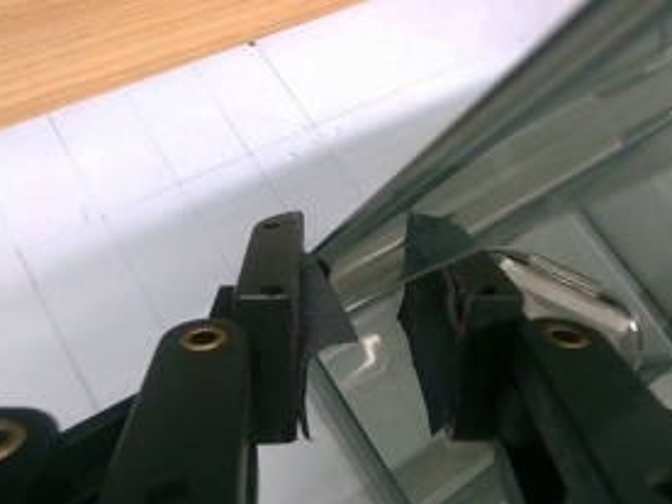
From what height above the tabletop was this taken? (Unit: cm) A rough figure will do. The camera is 18 cm above the tabletop.
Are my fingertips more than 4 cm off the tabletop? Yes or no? Yes.
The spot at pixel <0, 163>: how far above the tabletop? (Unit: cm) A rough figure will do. Relative to the tabletop, the height of the spot at pixel <0, 163> is 0 cm.
